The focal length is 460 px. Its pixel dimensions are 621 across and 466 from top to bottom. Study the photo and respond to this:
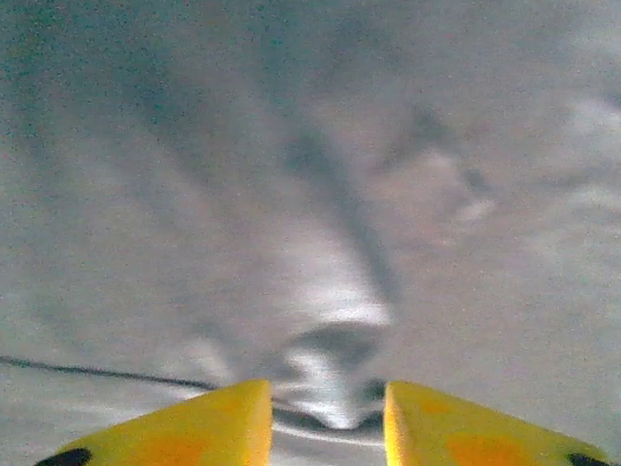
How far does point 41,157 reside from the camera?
0.414ft

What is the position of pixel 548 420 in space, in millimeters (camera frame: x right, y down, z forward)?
(132, 104, 248)

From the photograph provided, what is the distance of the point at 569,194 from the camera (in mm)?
193

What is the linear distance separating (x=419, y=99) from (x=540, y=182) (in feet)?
0.23

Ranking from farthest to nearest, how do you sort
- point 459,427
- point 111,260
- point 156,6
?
point 111,260 → point 156,6 → point 459,427

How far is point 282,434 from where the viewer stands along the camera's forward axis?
7.44 inches

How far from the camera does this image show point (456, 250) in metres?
0.18

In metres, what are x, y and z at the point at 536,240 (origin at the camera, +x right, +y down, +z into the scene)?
(0.098, 0.003, 0.196)

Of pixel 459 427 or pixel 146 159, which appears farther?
pixel 146 159

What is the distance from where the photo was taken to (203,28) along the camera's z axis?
0.13 meters

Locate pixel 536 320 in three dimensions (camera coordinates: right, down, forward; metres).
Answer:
(0.108, 0.042, 0.215)

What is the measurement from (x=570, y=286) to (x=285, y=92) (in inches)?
6.50

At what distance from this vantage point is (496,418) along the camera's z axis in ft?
0.24

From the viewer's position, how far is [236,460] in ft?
0.21

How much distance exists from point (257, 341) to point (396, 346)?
0.197ft

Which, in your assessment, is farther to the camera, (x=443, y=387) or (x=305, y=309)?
(x=443, y=387)

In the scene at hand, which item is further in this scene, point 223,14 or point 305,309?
point 305,309

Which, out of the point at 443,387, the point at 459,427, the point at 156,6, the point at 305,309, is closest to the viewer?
the point at 459,427

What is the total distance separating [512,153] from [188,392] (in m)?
0.15

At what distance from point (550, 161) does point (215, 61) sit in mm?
136

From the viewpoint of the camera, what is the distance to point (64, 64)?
11.9 cm

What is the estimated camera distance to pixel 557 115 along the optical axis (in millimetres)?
177

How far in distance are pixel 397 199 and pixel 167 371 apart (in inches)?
4.01
